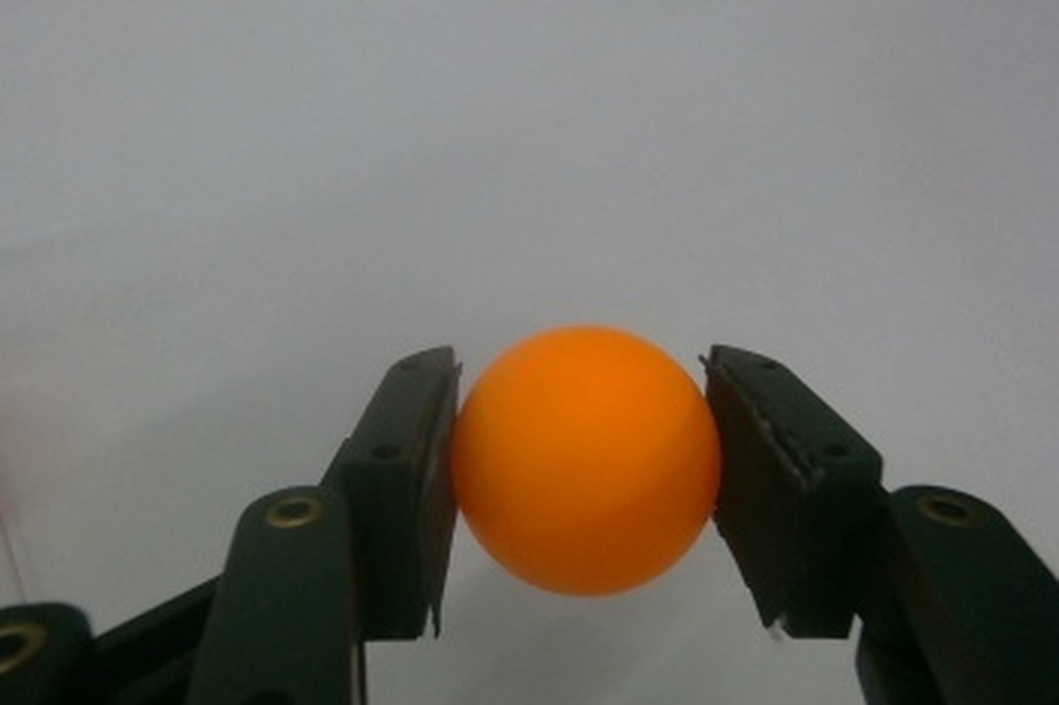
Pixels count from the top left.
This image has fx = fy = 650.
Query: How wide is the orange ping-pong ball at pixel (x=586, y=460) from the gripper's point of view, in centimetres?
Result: about 3.6 centimeters
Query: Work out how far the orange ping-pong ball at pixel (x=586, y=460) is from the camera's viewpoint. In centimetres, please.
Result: about 8.1 centimeters
